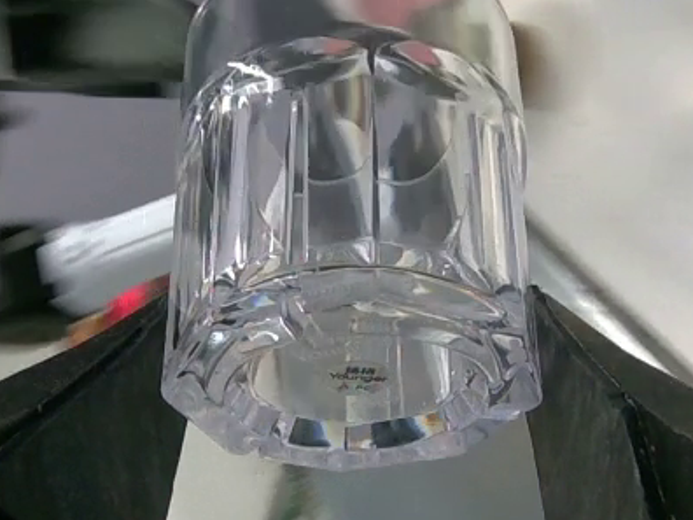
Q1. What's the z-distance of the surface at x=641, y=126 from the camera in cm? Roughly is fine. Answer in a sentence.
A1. The estimated depth of the surface at x=641, y=126 from the camera is 44 centimeters.

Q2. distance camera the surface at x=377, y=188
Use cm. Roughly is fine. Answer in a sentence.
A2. Seen from the camera, the surface at x=377, y=188 lies at a depth of 10 centimeters.

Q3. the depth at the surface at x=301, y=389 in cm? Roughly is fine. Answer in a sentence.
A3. The distance from the camera to the surface at x=301, y=389 comes out to 11 centimeters.

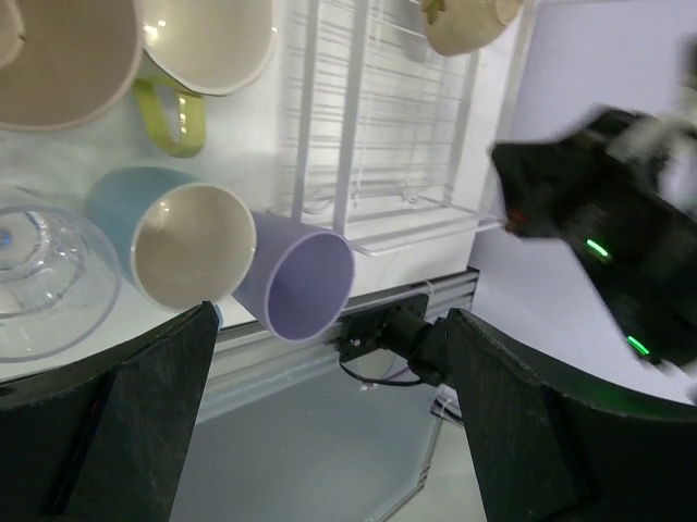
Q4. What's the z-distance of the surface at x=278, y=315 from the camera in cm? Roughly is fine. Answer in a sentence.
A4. The estimated depth of the surface at x=278, y=315 from the camera is 32 centimeters.

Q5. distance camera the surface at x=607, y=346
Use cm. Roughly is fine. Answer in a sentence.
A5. Seen from the camera, the surface at x=607, y=346 lies at a depth of 71 centimeters.

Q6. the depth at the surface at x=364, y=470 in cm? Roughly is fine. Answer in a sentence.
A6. The distance from the camera to the surface at x=364, y=470 comes out to 77 centimeters.

